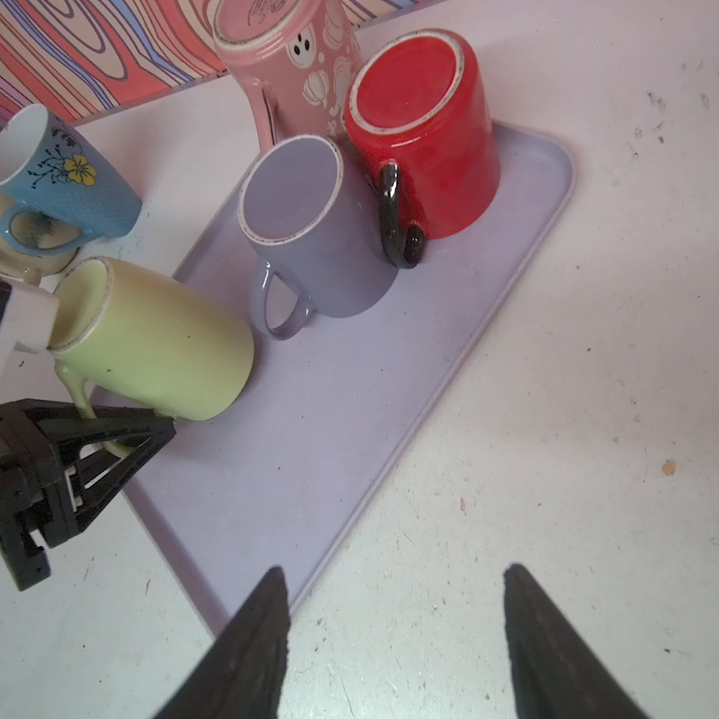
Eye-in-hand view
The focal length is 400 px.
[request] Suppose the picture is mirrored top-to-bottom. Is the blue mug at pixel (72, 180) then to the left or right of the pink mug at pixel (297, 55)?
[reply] left
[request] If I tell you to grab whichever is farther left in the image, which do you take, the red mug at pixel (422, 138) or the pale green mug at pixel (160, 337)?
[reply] the pale green mug
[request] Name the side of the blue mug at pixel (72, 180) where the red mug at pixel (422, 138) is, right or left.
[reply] right
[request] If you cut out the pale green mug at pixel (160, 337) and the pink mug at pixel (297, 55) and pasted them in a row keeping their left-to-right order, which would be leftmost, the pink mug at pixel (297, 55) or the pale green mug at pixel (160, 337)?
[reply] the pale green mug
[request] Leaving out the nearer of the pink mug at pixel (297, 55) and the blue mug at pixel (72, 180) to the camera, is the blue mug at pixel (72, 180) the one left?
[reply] yes
